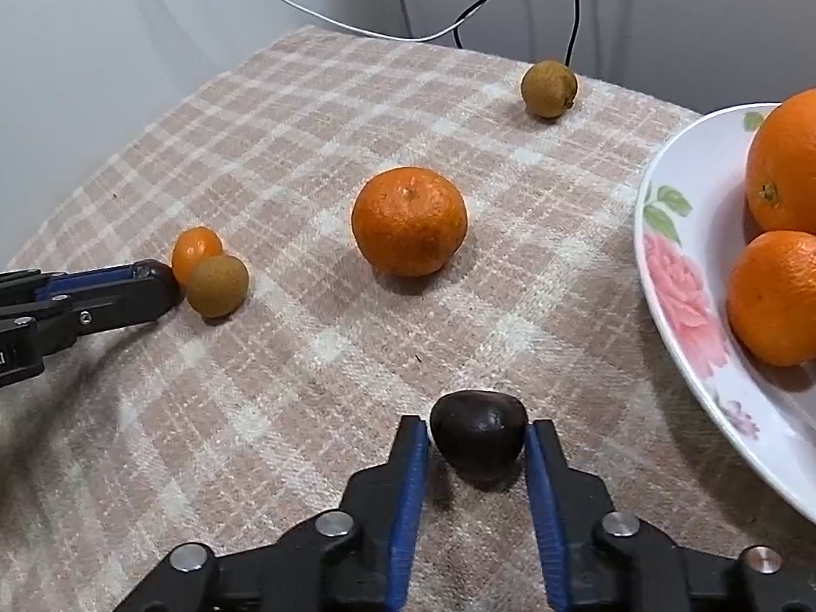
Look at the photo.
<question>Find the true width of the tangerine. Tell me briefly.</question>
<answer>Somewhere near 0.039 m.</answer>
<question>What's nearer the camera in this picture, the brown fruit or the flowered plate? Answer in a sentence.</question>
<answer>I'd say the flowered plate.</answer>
